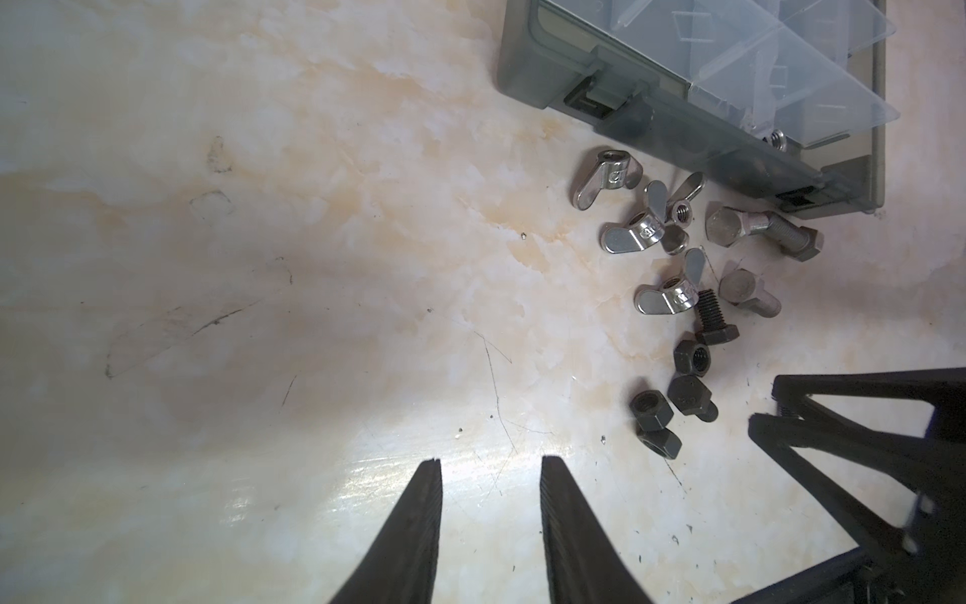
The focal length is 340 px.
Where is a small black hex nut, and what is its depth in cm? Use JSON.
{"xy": [692, 355], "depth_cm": 21.6}
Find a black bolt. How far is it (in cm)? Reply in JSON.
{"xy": [719, 332], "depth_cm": 21.7}
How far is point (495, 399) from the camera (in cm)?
17.7
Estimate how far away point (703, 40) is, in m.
0.205
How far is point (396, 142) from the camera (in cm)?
16.4
